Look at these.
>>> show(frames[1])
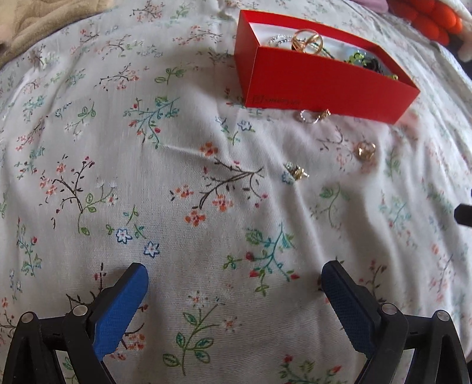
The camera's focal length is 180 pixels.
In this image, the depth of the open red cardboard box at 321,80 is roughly 13.9 cm.
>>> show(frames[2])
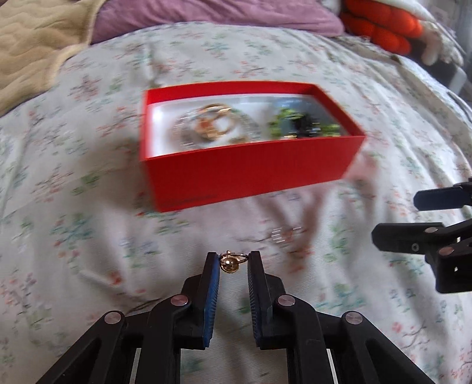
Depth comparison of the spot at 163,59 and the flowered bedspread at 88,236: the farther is the spot at 163,59.
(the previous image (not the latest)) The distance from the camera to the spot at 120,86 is 15.7 cm.
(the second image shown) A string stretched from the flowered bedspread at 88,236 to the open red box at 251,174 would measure 13.0 cm.
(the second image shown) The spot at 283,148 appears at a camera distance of 13.5 cm.
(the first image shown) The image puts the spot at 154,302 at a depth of 9.7 cm.
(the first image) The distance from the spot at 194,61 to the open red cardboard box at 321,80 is 12.0 cm.
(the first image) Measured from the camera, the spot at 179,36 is 19.6 cm away.
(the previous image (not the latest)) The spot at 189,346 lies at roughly 8.8 cm from the camera.
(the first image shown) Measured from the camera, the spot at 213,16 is 23.8 cm away.
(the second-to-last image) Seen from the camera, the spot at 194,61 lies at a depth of 17.5 cm.
